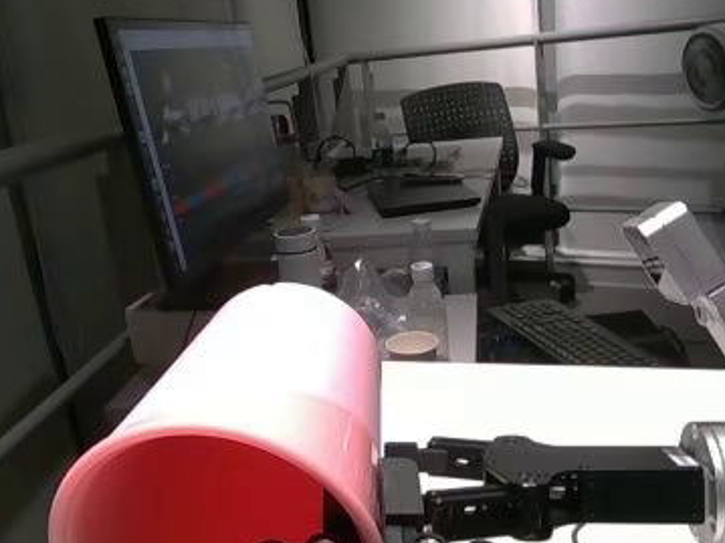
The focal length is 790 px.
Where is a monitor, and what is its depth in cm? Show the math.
Location: (184, 77)
Endpoints: (171, 22), (231, 249)
Apparent size = √((231 − 171)² + (249 − 22)²) = 235 px
True size ≈ 36.5 cm
Depth = focal length × true size / apparent size = 790 × 36.5 / 235 = 122.7 cm
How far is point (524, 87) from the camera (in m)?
3.13
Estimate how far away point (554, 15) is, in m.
3.02
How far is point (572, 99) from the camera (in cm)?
313.1
